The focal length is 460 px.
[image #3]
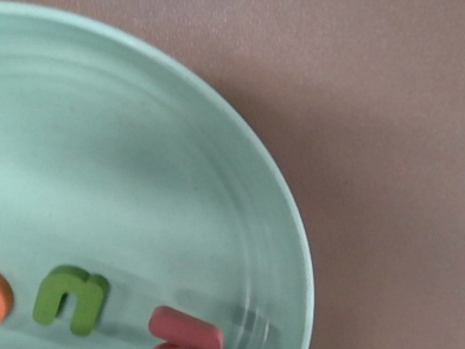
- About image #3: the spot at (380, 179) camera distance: 17.4 cm.
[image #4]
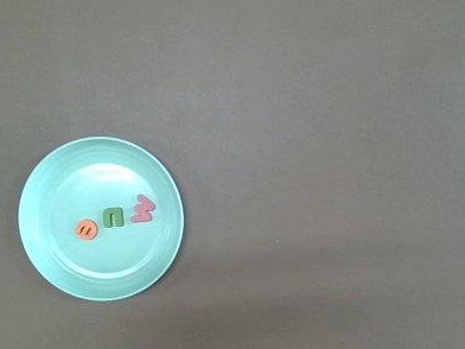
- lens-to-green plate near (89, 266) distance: 56.1 cm.
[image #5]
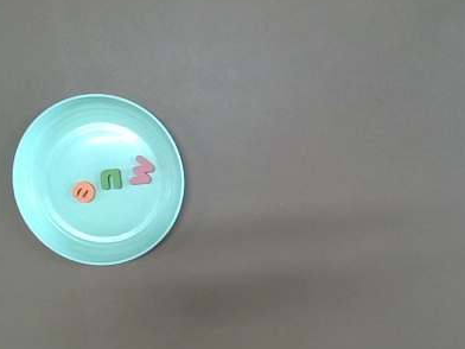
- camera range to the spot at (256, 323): 56.9 cm.
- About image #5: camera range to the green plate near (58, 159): 54.4 cm.
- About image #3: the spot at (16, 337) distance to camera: 17.6 cm.
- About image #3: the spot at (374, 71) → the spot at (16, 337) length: 17.0 cm.
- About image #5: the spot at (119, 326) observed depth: 56.3 cm.
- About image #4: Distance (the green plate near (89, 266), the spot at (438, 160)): 45.7 cm.
